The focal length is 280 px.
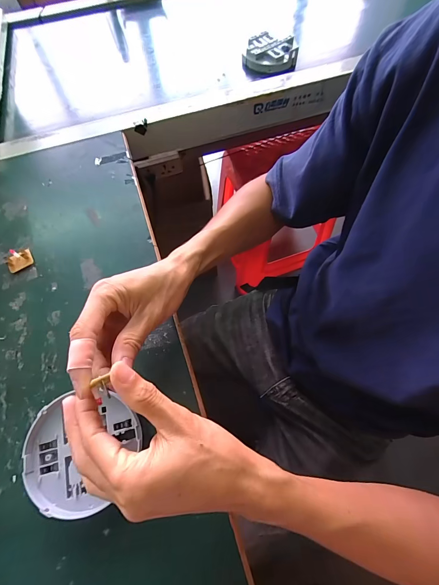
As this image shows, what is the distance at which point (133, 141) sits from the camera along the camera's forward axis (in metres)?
0.48

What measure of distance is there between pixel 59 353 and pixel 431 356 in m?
0.37

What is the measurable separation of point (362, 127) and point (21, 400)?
1.413 feet

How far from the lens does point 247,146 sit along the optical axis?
32.90 inches

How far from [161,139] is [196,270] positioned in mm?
332

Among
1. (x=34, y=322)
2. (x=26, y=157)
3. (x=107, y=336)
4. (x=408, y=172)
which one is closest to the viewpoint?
(x=408, y=172)

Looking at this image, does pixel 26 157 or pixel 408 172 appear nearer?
pixel 408 172

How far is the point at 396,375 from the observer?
28.1cm

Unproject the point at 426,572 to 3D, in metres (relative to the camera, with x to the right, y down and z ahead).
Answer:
(0.155, 0.209, 0.208)

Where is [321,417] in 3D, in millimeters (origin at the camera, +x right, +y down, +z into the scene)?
(166, 205, 457)

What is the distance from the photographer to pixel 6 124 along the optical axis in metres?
0.51

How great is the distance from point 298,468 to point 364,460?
107 millimetres

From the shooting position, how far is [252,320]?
54.5 centimetres

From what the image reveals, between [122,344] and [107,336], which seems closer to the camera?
[122,344]

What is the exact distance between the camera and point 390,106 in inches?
8.49

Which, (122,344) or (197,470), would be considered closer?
(197,470)

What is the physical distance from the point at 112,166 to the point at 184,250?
0.793 feet

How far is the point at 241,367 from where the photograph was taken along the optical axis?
519mm

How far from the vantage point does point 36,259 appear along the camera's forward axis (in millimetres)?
368

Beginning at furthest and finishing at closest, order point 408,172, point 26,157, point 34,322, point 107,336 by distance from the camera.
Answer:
point 26,157
point 34,322
point 107,336
point 408,172

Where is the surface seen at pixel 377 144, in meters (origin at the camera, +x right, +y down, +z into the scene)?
(0.136, -0.127, 0.239)

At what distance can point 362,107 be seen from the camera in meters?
0.24

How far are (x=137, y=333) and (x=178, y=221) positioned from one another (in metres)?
0.68
